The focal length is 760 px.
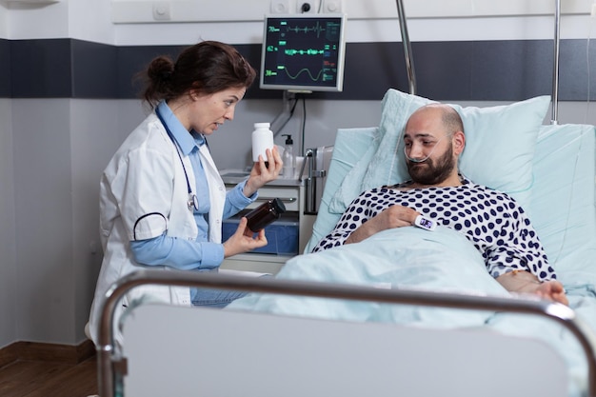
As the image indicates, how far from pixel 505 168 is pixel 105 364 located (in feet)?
5.61

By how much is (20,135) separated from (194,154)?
1.31 metres

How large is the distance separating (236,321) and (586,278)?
140 centimetres

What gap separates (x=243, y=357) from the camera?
141cm

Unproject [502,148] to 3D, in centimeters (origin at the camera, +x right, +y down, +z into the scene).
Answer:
(73, -18, 270)

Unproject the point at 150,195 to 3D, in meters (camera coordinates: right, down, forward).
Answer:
(-0.41, -0.01, 2.10)

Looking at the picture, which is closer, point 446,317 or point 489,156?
point 446,317

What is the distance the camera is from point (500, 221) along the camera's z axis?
2.49m

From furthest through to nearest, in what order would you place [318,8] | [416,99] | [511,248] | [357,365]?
1. [318,8]
2. [416,99]
3. [511,248]
4. [357,365]

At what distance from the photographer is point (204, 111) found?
2.26 m

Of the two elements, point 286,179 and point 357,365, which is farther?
point 286,179

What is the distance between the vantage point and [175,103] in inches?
89.7

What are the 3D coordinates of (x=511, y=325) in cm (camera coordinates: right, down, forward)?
(47, 28, 165)

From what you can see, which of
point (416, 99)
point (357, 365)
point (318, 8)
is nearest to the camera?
point (357, 365)

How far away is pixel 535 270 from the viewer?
234 centimetres

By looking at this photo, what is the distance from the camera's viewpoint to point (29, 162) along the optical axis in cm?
333

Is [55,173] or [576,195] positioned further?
[55,173]

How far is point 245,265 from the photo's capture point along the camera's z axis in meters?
3.09

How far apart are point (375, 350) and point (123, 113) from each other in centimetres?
266

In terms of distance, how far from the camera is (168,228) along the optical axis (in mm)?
2191

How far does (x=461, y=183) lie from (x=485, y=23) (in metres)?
0.94

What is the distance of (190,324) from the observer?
56.0 inches

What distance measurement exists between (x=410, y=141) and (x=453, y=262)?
82 cm
